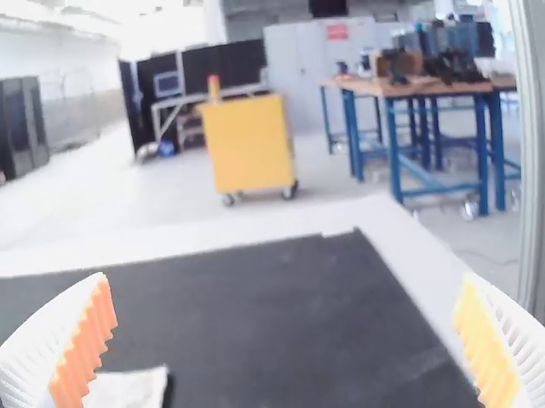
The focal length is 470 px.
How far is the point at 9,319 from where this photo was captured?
709 mm

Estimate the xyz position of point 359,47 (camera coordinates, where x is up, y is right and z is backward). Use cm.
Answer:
(214.9, 103.7, -561.3)

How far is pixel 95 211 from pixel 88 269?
4.043 m

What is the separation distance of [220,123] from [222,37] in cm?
325.0

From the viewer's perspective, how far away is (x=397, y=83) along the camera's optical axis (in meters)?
2.542

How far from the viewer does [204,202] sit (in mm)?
4442

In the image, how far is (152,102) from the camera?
6.127 meters

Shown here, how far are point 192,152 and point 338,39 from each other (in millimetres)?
2749

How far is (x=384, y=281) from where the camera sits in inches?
27.74

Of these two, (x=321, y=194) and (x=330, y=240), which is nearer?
(x=330, y=240)

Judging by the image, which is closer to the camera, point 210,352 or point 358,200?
point 210,352

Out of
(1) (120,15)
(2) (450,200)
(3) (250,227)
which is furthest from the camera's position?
(1) (120,15)

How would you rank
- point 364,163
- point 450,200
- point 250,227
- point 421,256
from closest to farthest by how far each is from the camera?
point 421,256 < point 250,227 < point 450,200 < point 364,163

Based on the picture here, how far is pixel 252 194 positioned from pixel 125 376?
13.616ft

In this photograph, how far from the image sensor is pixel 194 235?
1077 mm

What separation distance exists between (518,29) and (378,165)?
4.120 m

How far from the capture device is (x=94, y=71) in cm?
715.6

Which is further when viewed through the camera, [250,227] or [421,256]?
[250,227]

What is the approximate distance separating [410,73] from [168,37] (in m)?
5.375

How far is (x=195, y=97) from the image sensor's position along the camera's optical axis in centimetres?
578.4

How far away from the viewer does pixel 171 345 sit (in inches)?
23.72

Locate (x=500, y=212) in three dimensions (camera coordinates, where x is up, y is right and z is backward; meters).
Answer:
(0.016, 1.663, -3.174)

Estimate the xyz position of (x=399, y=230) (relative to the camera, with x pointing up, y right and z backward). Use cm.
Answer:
(-3.4, 24.4, -92.4)
